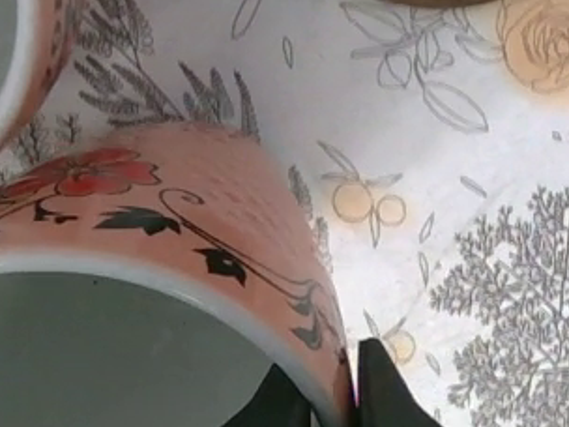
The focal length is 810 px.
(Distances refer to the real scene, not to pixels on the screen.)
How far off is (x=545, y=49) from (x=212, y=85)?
86mm

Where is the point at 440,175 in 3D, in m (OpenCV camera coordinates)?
(0.042, -0.010, 0.215)

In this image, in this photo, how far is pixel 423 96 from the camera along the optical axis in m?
0.21

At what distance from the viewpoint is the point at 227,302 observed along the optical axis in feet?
0.34

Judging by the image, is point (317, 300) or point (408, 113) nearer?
point (317, 300)

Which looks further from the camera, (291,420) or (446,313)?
(446,313)

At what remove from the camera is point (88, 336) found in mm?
174

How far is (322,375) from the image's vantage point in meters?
0.11

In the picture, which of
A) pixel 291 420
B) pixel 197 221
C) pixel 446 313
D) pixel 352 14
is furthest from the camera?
pixel 446 313

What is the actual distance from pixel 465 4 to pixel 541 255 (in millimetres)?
74

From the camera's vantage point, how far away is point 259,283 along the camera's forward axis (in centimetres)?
11.6

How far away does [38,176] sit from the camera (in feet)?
0.47

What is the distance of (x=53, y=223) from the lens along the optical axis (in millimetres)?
114

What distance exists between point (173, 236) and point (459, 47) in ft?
0.38

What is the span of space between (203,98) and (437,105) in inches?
2.37

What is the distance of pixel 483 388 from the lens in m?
0.24

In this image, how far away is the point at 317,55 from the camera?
20.4cm

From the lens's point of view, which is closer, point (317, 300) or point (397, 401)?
point (397, 401)

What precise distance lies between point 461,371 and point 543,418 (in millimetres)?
32

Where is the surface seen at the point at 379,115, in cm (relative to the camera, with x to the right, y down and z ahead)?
(2.5, -2.5, 20.9)

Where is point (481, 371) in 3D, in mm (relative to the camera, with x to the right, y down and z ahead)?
(59, 47, 234)

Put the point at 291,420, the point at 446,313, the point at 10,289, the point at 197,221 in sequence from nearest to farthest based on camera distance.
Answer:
the point at 291,420 < the point at 197,221 < the point at 10,289 < the point at 446,313

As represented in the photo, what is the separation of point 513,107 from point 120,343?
116mm
